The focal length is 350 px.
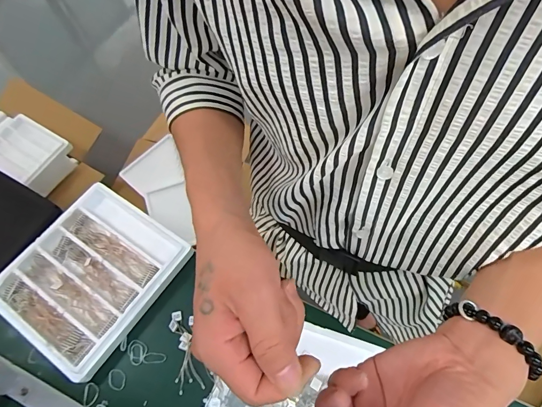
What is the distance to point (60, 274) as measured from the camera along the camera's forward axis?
0.64 metres

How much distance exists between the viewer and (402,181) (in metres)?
0.24

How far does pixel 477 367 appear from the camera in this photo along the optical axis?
0.22 meters

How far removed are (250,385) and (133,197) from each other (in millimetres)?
1187

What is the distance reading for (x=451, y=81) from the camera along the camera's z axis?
17.2 cm

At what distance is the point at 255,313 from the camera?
202 mm

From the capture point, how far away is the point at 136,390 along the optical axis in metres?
0.58

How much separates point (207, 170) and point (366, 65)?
151mm

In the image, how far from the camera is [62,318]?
0.60 meters

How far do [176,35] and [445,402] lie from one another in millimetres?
362

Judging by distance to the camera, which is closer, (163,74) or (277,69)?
(277,69)

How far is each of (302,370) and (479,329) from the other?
5.30 inches

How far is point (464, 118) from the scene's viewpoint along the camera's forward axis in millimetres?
182

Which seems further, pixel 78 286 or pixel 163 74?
pixel 78 286

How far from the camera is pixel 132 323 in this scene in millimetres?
602

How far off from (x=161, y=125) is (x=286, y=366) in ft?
4.64

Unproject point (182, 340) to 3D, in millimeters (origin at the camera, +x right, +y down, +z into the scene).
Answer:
(-148, 232, 597)

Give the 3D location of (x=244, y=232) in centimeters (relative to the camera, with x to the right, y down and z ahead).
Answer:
(-1.7, 1.9, 23.1)

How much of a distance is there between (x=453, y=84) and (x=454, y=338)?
0.17m

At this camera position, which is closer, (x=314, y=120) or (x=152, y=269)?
(x=314, y=120)

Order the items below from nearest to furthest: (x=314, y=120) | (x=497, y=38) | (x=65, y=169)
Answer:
1. (x=497, y=38)
2. (x=314, y=120)
3. (x=65, y=169)

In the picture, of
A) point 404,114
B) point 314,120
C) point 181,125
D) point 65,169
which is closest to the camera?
point 404,114

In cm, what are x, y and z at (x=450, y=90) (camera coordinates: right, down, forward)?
(9.3, -5.9, 17.5)
